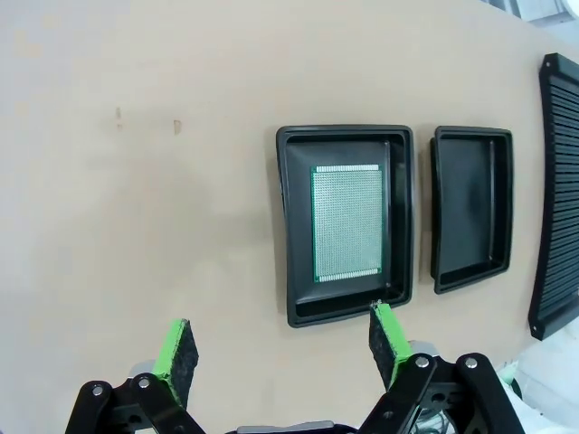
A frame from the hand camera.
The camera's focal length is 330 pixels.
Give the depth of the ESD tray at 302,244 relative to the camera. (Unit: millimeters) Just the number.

322

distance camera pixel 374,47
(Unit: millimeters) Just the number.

308

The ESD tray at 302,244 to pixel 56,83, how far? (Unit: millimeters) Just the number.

295

